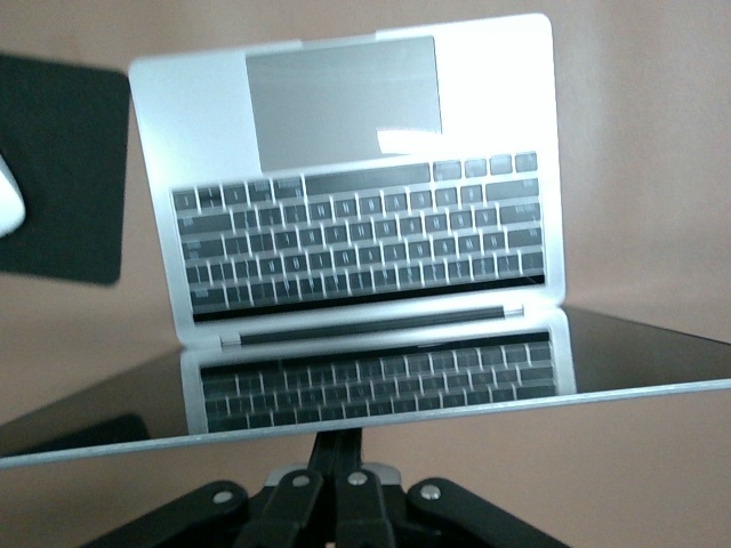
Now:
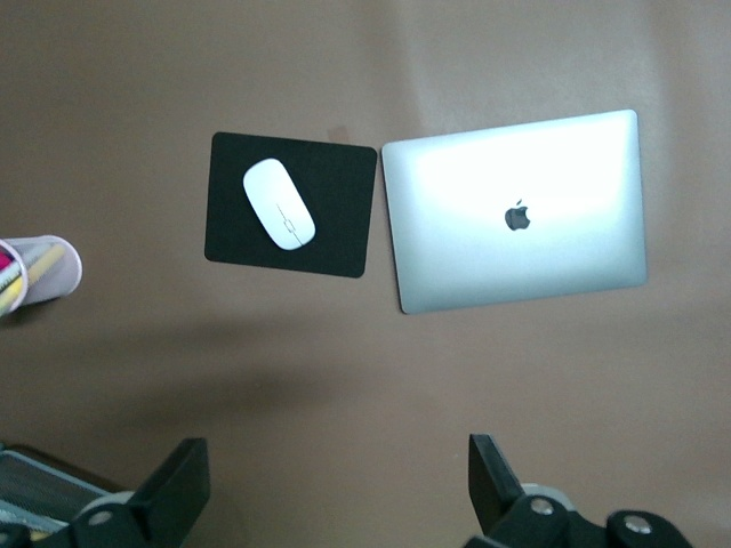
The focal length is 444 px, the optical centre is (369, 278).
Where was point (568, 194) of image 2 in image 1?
[442, 152]
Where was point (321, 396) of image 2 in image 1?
[62, 472]
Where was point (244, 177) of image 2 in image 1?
out of view
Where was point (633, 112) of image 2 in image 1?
[546, 17]
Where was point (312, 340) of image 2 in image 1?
[41, 385]
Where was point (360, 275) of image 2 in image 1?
[114, 282]
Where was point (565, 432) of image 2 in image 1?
hidden
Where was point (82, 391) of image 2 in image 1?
out of view
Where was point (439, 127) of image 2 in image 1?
[229, 36]
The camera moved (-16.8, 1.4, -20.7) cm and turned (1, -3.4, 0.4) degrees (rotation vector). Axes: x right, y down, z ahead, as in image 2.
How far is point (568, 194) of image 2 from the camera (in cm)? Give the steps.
In image 1: (442, 152)
Lens distortion: small
Without the rotation = (442, 152) rotated by (-1, 3.4, -0.4) degrees = (468, 158)
Disparity in x = 468 - 568 = -100 px
Pixels from centre = 468 - 369 = 99 px
Depth = (focal length · move right - pixels from centre · move ahead) / disparity = (444 · (-16.8) - 99 · (-20.7)) / (-100) = (-7459.2 - (-2049.3)) / (-100) = -5409.9 / (-100) = 54.1 cm
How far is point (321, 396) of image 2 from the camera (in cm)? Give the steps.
In image 1: (62, 472)
Lens distortion: small
Without the rotation = (62, 472) rotated by (-1, 3.4, -0.4) degrees = (99, 476)
Disparity in x = 99 - 321 = -222 px
Pixels from centre = 99 - 369 = -270 px
Depth = (focal length · move right - pixels from centre · move ahead) / disparity = (444 · (-16.8) - (-270) · (-20.7)) / (-222) = (-7459.2 - 5589) / (-222) = -13048.2 / (-222) = 58.8 cm
